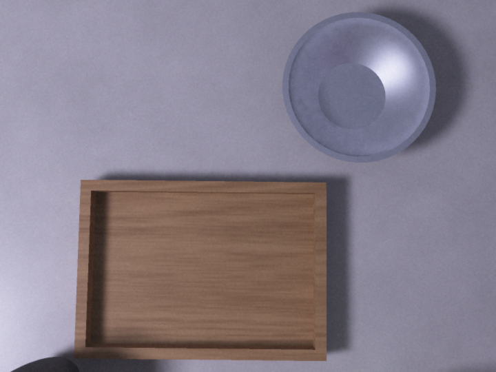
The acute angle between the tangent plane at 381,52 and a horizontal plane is 41 degrees.
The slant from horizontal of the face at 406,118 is 46 degrees.
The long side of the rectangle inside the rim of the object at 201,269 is 0.174 m.
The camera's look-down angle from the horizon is 85 degrees.
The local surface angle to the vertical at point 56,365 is 4 degrees.
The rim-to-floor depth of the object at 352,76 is 0.029 m.
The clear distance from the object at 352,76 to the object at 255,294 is 0.020 m.
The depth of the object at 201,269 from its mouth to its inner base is 0.014 m.
